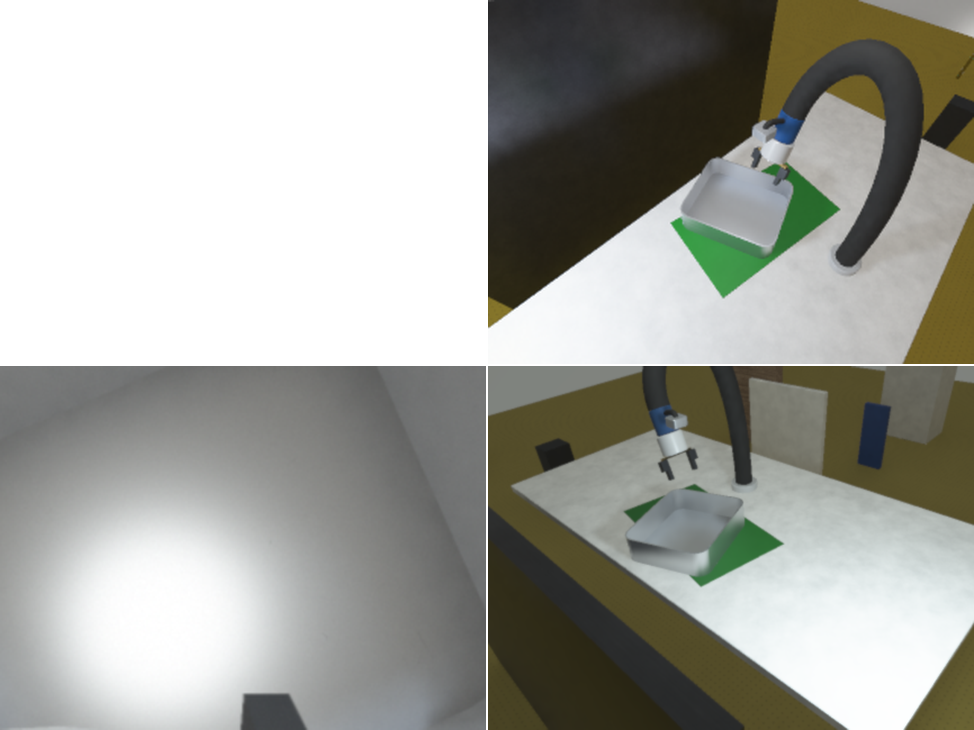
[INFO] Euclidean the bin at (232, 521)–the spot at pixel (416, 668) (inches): 5
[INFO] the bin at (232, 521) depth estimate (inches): 13
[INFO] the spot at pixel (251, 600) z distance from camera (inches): 13
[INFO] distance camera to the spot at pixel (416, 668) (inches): 13
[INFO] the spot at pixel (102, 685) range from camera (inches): 12
